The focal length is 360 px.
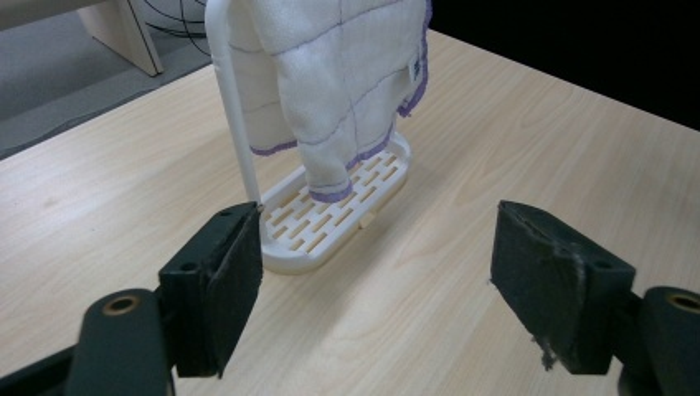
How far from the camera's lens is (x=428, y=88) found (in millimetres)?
428

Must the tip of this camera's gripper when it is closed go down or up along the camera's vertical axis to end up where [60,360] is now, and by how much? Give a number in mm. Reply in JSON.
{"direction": "down", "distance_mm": 19}

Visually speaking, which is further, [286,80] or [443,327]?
[443,327]

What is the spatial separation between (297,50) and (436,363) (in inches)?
7.92

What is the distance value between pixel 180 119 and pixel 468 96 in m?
0.322

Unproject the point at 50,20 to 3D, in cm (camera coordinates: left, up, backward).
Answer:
(150.4, 89.3, -178.8)

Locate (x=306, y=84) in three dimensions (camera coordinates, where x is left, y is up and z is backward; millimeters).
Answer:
(19, 48, -152)

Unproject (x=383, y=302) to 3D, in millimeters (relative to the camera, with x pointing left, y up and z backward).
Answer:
(-24, -74, -254)

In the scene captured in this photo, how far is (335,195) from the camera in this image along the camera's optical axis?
197 millimetres

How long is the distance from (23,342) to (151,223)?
10.5 cm

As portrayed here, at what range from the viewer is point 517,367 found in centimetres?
22.9

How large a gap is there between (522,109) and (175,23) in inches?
76.13

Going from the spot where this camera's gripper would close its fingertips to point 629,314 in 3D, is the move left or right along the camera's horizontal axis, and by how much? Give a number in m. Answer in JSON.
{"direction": "right", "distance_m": 0.042}

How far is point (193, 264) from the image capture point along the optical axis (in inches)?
2.62

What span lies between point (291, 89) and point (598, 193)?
0.313m

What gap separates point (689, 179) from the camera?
1.136ft

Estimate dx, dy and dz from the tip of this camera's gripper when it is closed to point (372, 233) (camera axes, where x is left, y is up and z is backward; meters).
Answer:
(-0.008, -0.021, -0.178)

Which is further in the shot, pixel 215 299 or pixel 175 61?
pixel 175 61

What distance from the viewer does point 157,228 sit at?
0.937ft

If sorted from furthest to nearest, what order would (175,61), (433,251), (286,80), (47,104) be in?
(175,61)
(47,104)
(433,251)
(286,80)

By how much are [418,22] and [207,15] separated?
0.435 ft

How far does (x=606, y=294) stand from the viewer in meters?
0.066

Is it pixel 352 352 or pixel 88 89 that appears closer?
pixel 352 352

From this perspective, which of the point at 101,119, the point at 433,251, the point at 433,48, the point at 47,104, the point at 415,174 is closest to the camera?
the point at 433,251

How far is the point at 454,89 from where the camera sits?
0.428 metres

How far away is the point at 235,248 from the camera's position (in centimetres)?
7.6

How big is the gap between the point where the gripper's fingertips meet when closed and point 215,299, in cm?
5.9
